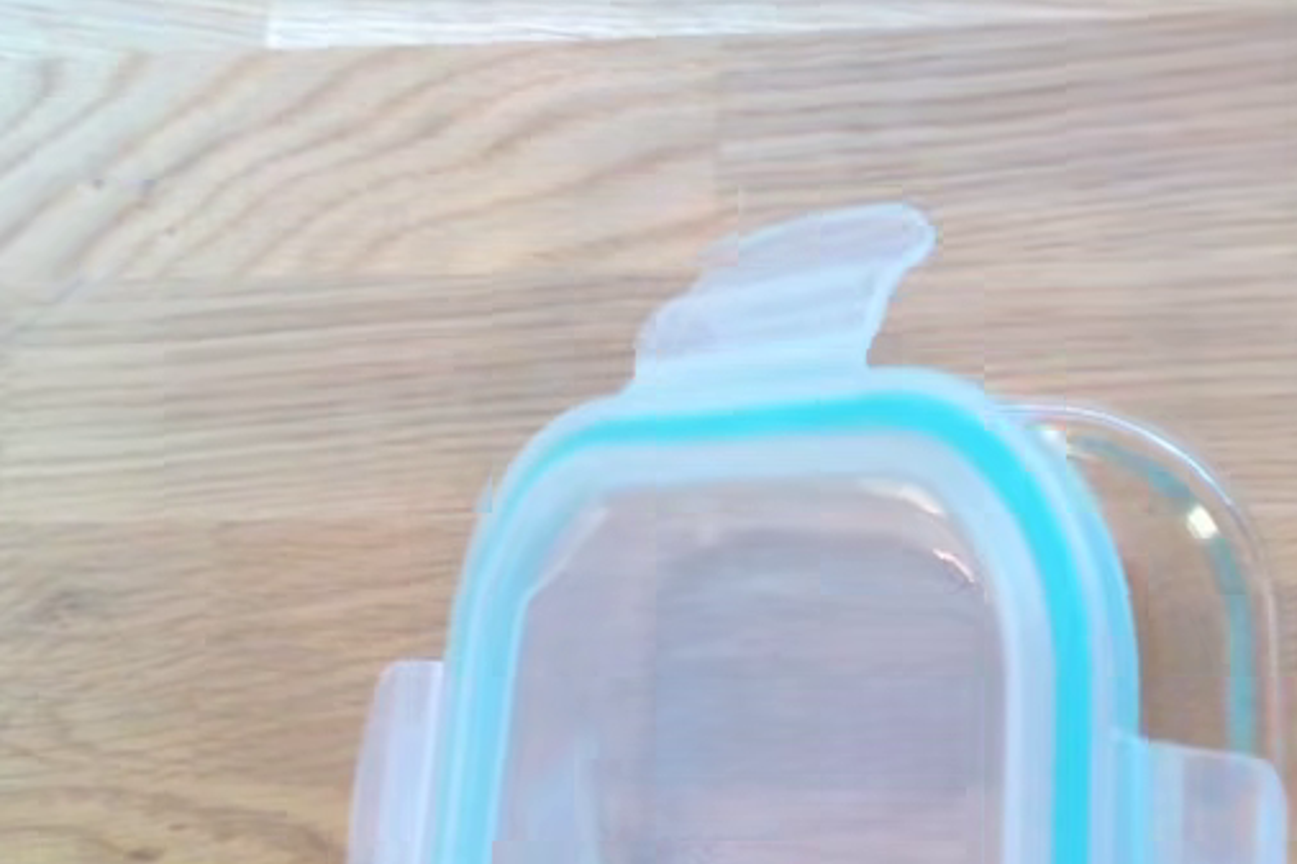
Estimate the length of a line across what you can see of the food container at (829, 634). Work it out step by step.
True size ≈ 15.3 cm
Opposite edges: (467, 564), (1259, 564)
Size in pixels = 1259 - 467 = 792 px
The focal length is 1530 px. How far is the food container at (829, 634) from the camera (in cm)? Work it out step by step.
Depth = focal length × true size / size in pixels = 1530 × 15.3 / 792 = 29.6 cm
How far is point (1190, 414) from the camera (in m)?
0.295
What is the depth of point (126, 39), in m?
0.338
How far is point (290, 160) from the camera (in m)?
0.328
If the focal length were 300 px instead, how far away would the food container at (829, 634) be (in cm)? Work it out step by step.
Depth = focal length × true size / size in pixels = 300 × 15.3 / 792 = 5.8 cm
